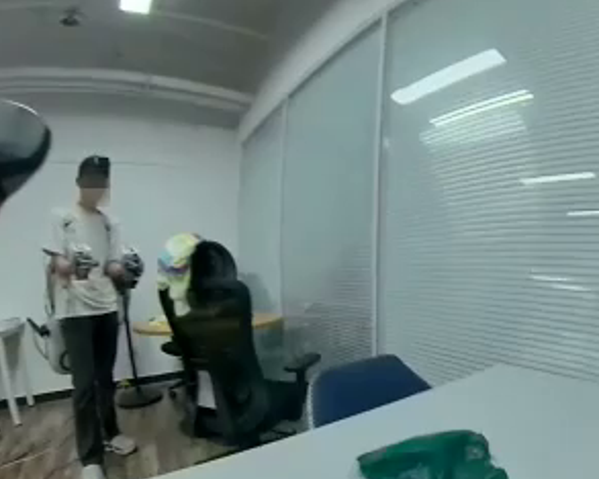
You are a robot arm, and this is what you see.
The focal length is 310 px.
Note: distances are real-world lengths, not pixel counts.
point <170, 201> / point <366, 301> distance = 244 centimetres
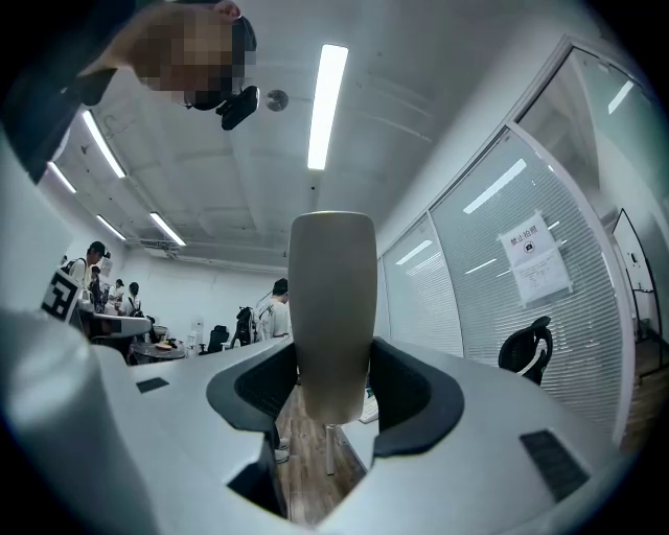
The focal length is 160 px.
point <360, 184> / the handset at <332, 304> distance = 291 centimetres
